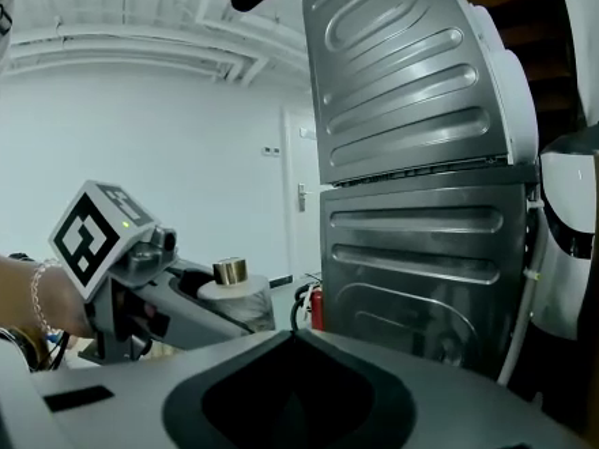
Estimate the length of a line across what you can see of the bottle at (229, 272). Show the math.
Physical span ≈ 3.0 cm
Opposite edges: (213, 275), (247, 269)
Span in the image = √((247 − 213)² + (275 − 269)²) = 35 px
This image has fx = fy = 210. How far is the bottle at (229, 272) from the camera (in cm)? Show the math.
Distance from the camera = focal length × physical span ÷ span in the image = 210 × 3.0 ÷ 35 = 18.0 cm
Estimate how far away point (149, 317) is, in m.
0.13
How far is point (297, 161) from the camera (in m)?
2.30
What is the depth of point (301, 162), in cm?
233.1
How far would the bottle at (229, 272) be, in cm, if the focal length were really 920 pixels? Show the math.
Distance from the camera = focal length × physical span ÷ span in the image = 920 × 3.0 ÷ 35 = 78.9 cm
